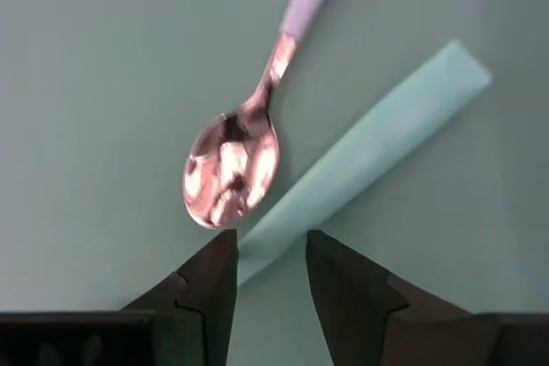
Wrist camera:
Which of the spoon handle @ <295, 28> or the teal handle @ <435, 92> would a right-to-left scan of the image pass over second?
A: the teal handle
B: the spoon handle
B: the spoon handle
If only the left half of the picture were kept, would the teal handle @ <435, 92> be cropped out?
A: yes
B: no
A: yes
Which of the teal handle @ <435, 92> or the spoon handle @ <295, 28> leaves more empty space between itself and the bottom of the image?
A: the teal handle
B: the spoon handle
B: the spoon handle
